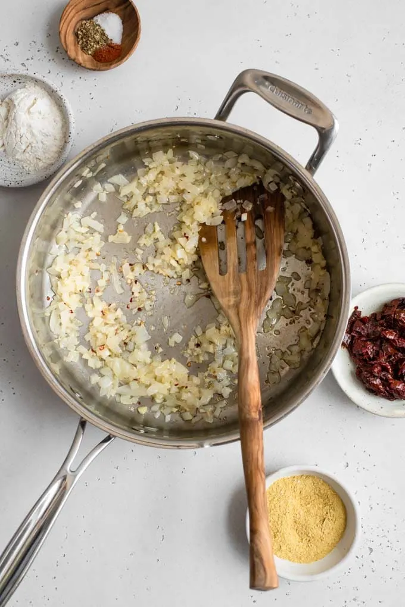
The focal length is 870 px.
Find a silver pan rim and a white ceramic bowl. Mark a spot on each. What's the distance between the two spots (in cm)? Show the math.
Silver pan rim: at (40, 209), depth ~ 69.0 cm
White ceramic bowl: at (338, 549), depth ~ 75.6 cm
Gap across the image ~ 37.9 cm
Depth gap = 75.6 - 69.0 = 6.6 cm
Distance = sqrt(gap across the image**2 + depth gap**2) = sqrt(37.9**2 + 6.6**2) = 38.5 cm
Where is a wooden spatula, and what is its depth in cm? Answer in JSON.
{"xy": [245, 328], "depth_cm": 70.7}
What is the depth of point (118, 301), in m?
0.762
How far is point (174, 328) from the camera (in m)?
0.761
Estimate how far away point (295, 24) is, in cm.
77.1
